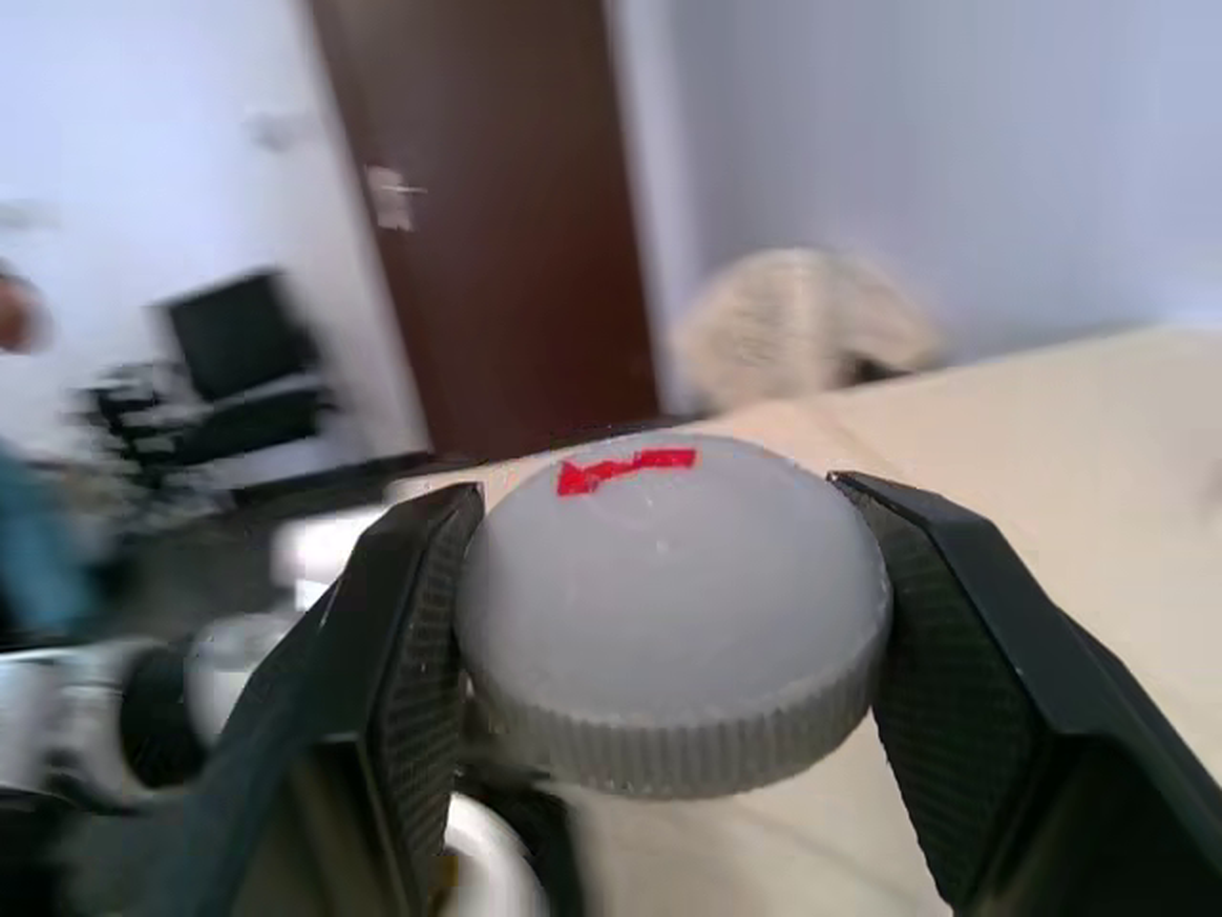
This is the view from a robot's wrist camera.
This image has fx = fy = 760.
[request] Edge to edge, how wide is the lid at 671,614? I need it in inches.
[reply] 1.8 inches
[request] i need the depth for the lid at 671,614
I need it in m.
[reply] 0.074 meters
